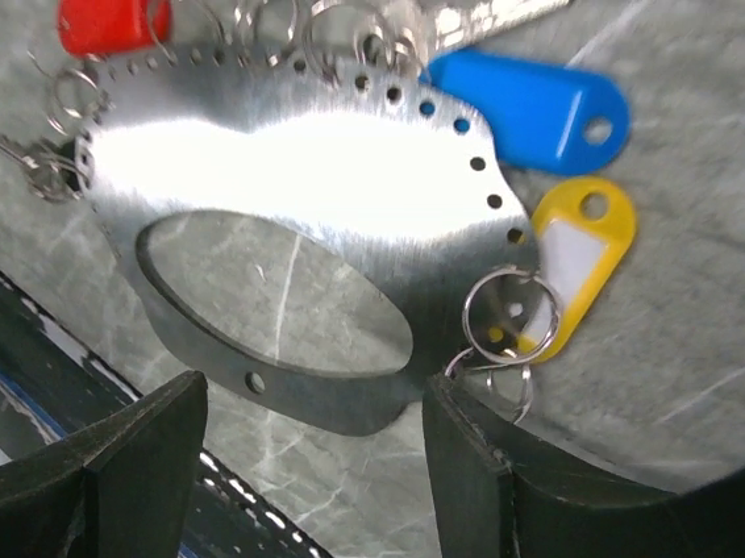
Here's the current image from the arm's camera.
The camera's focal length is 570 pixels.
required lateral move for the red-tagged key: left
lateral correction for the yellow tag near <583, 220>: right
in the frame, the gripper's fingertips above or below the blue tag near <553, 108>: below
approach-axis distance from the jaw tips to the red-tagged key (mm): 107
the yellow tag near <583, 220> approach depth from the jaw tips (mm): 19
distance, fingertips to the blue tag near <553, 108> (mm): 87
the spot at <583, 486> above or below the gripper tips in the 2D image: below
